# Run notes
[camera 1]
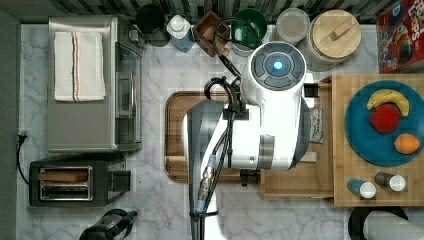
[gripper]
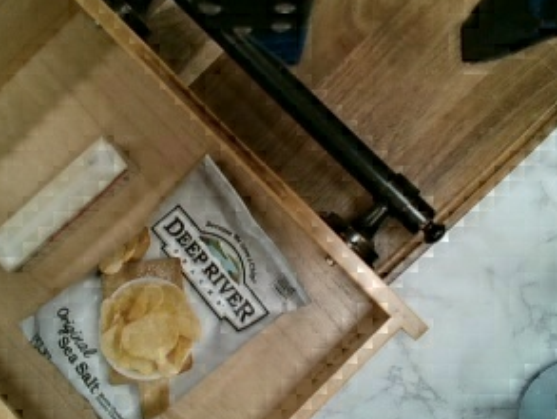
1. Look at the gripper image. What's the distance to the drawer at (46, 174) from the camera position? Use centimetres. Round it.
Approx. 46 cm
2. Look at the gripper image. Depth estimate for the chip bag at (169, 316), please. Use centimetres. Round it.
Approx. 41 cm
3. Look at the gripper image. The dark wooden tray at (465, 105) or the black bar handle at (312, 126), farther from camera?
The dark wooden tray
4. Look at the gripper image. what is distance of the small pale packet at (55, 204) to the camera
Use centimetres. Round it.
Approx. 43 cm
